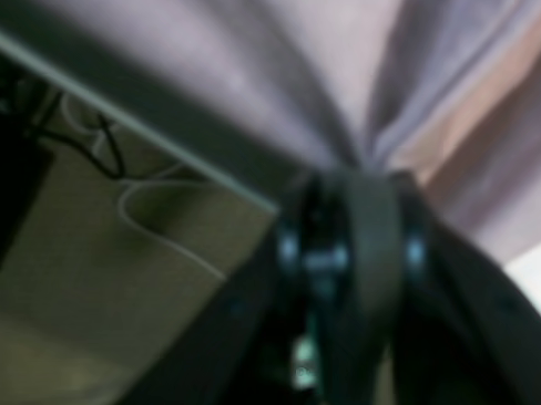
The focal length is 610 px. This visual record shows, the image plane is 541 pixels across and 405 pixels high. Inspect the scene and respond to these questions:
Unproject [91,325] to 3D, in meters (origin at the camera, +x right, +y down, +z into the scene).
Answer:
(-0.253, 0.182, 0.923)

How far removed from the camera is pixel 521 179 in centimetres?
12.5

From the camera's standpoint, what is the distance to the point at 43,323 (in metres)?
0.92

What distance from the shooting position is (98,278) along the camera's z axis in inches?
35.64

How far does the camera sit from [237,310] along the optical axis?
0.09 metres

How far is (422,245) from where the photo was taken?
0.09m

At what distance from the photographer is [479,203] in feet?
0.42

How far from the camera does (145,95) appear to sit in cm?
12.7

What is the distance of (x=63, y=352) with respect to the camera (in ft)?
3.06

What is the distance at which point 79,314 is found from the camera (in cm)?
91.8
